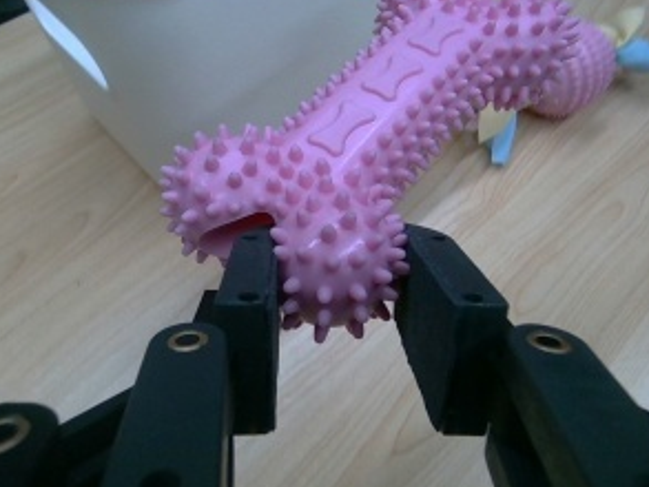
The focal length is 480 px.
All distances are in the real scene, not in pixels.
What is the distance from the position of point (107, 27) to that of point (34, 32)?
0.960ft

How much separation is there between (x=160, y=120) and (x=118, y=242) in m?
0.10

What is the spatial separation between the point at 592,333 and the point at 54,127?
1.176 feet

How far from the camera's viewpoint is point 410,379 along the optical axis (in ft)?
0.78

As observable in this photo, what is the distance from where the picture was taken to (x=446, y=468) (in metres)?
0.22

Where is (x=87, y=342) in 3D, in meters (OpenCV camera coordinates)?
(-0.124, 0.052, 0.244)

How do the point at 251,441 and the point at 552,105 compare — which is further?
the point at 552,105

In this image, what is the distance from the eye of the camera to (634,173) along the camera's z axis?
307 millimetres

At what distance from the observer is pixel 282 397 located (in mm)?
231

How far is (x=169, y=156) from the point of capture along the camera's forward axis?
23.1 centimetres

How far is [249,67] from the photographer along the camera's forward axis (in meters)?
0.20

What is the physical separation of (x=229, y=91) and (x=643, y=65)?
0.917 feet

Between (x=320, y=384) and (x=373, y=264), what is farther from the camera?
(x=320, y=384)

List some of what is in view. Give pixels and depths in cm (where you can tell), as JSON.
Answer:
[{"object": "white bin", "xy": [189, 47], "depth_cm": 17.8}, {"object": "bone", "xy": [399, 105]}]

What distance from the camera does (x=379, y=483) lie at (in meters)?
0.21

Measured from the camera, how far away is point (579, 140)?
0.32 m

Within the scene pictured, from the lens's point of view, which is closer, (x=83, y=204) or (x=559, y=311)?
(x=559, y=311)

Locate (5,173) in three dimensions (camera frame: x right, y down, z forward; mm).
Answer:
(-212, -46, 304)
